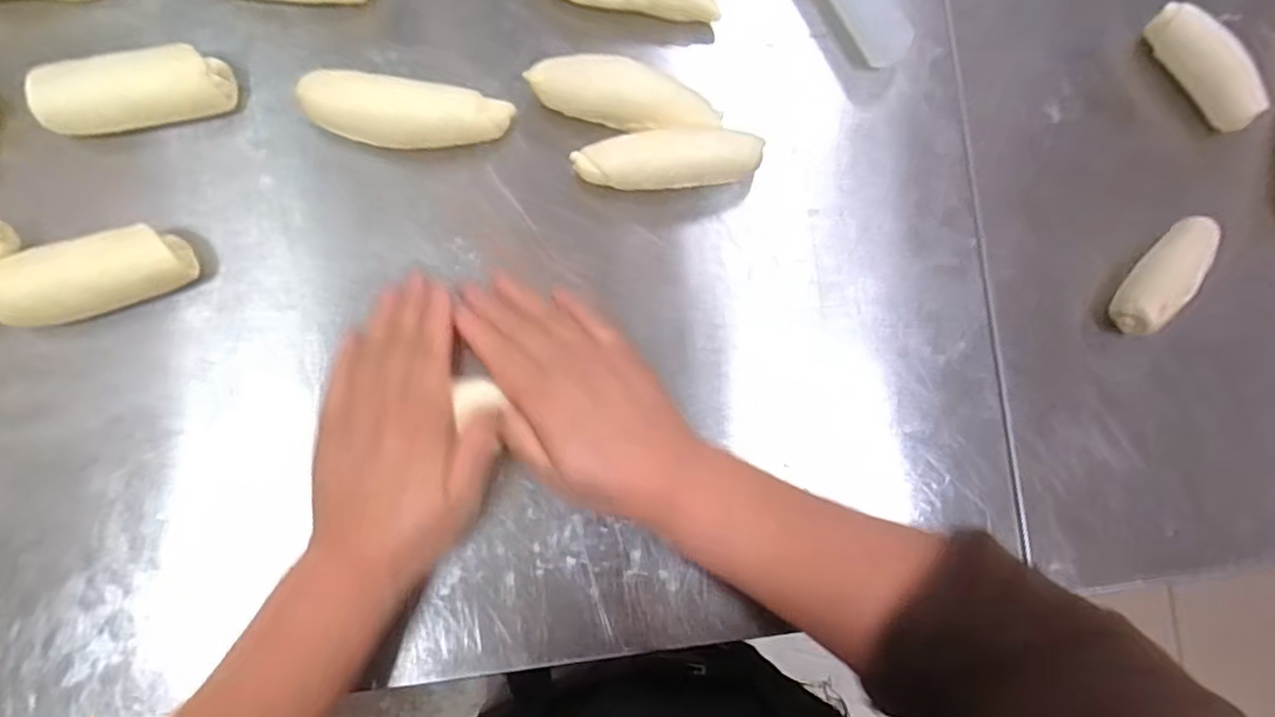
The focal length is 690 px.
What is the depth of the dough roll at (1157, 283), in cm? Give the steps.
Endpoints: (1216, 223), (1117, 331)
Physical span ≈ 9.4 cm
Span in pixels = sqrt((1216 - 1117)^2 + (331 - 223)^2) = 147 px
Depth = focal length * physical span / span in pixels = 690 * 9.4 / 147 = 44.1 cm
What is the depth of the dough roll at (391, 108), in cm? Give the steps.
Endpoints: (295, 95), (508, 128)
Physical span ≈ 12.1 cm
Span in pixels = sqrt((508 - 295)^2 + (128 - 95)^2) = 216 px
Depth = focal length * physical span / span in pixels = 690 * 12.1 / 216 = 38.7 cm
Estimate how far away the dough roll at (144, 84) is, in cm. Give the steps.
Endpoints: (27, 107), (235, 74)
Physical span ≈ 11.4 cm
Span in pixels = sqrt((235 - 27)^2 + (107 - 74)^2) = 211 px
Depth = focal length * physical span / span in pixels = 690 * 11.4 / 211 = 37.3 cm
